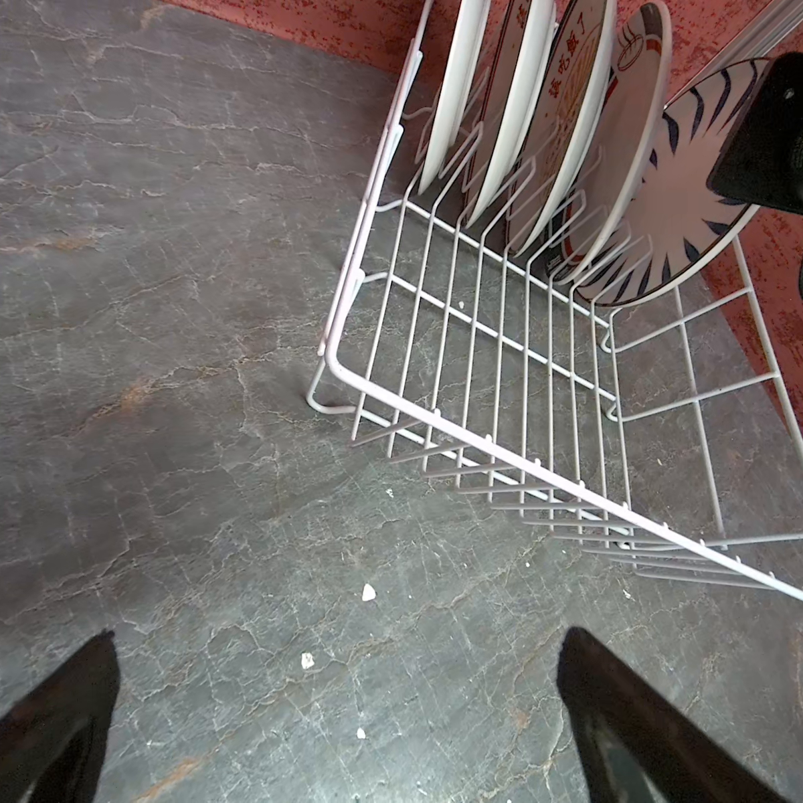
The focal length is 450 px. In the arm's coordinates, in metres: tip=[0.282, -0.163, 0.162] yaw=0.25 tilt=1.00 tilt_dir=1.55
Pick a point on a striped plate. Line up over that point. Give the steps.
Striped plate: at (676, 209)
Going straight down, the gripper lands at: (212, 656)
Gap right in the picture ≈ 0.313 m
Gap up in the picture ≈ 0.298 m
Picture right, in the arm's axes = (cos(yaw), sin(yaw)) = (cos(0.25), sin(0.25)) = (0.969, 0.247)
Picture up, in the arm's axes = (-sin(yaw), cos(yaw)) = (-0.247, 0.969)
Move = gap right · picture right + gap up · picture up = 0.313 · (0.969, 0.247) + 0.298 · (-0.247, 0.969) = (0.230, 0.366) m
Goal = tip + move = (0.282, -0.163) + (0.230, 0.366) = (0.512, 0.203) m
Length of the move = √(0.230² + 0.366²) = 0.432 m
Lined up to begin with (within 0.02 m)? 0.432 ≥ 0.02, so no
